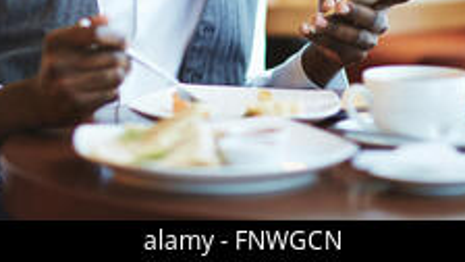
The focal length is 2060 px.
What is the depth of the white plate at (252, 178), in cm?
175.4
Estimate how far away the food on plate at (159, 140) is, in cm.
179.8
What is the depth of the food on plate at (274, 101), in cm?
199.2
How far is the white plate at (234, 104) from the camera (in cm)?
205.4
